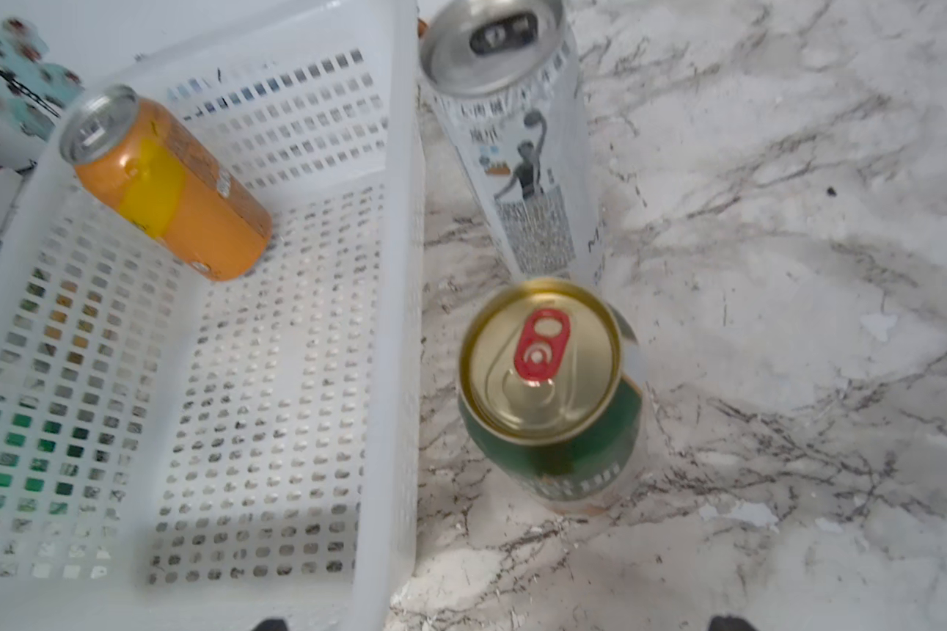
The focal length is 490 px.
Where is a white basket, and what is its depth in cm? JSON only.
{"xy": [158, 483], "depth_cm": 32.2}
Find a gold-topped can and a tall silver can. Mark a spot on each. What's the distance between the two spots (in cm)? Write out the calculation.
Gold-topped can: at (550, 351), depth ~ 15.7 cm
Tall silver can: at (501, 70), depth ~ 16.8 cm
Offset in the image plane ~ 9.1 cm
Depth offset = 16.8 - 15.7 = 1.1 cm
Total distance = sqrt(offset in the image plane**2 + depth offset**2) = sqrt(9.1**2 + 1.1**2) = 9.2 cm
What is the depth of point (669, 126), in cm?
31.8
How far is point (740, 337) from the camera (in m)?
0.256
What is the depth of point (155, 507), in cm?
31.6
